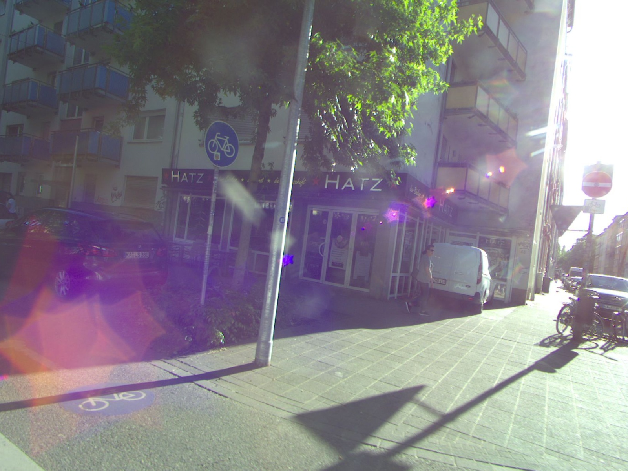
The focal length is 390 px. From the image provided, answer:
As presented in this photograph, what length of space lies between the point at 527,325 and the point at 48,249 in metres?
10.8

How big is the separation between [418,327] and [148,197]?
526 inches

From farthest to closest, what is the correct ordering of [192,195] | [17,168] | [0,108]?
[0,108] > [17,168] > [192,195]

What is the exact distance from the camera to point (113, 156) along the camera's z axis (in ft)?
58.5

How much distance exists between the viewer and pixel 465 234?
1545 cm

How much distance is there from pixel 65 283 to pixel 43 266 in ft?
2.36

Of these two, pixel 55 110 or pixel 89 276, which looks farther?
pixel 55 110

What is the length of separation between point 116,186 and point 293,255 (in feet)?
34.6

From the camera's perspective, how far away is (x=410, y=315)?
915 cm

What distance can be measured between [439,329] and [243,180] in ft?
26.7

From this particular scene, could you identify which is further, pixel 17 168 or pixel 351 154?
pixel 17 168

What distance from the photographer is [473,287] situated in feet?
34.7

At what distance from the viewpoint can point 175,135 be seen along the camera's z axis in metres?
16.1

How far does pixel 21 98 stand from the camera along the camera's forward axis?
69.3 feet

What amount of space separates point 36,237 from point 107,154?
11.7 m

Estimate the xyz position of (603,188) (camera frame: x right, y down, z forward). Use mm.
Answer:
(6435, -989, 8427)

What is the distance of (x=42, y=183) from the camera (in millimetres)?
20070

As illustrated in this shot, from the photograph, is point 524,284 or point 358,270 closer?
point 358,270

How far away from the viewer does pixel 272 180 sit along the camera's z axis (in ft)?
40.5

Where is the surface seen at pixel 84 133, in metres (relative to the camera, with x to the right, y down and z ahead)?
(-11.60, -4.94, 20.12)

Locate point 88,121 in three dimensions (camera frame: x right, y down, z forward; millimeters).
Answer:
(-11233, -5492, 19890)

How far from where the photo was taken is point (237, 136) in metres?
5.32

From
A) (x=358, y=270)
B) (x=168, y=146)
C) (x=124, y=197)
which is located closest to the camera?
(x=358, y=270)
